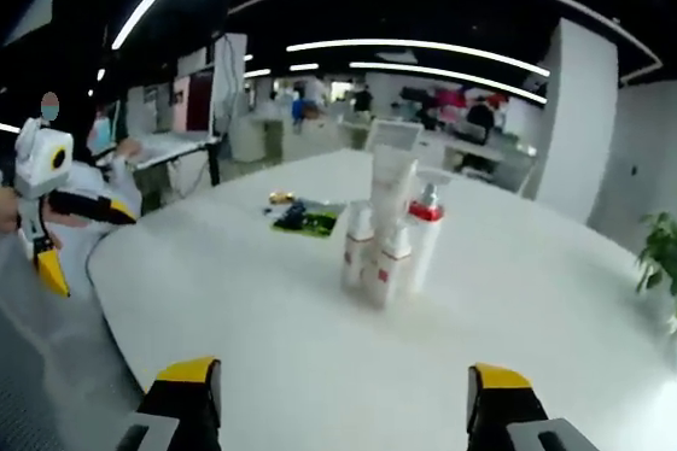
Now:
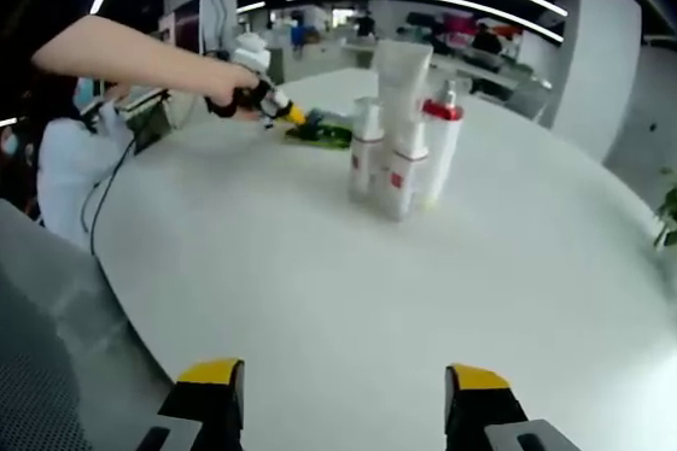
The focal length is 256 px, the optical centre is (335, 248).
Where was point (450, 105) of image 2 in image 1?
[432, 207]
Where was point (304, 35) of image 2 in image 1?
[304, 109]
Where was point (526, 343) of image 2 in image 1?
hidden
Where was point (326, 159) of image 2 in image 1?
[321, 249]
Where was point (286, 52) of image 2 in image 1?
[286, 125]
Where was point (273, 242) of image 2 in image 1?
[272, 325]
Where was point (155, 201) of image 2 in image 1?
[160, 269]
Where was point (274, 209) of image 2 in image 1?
[273, 294]
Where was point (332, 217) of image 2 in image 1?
[325, 305]
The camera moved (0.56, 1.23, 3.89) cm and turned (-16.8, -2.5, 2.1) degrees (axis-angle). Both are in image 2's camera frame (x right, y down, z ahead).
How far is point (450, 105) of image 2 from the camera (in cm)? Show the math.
In image 1: (432, 207)
Lens distortion: too large to triangulate
Depth: about 20.2 cm
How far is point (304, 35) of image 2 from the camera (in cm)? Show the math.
In image 1: (304, 109)
Lens distortion: too large to triangulate
Depth: about 214.8 cm
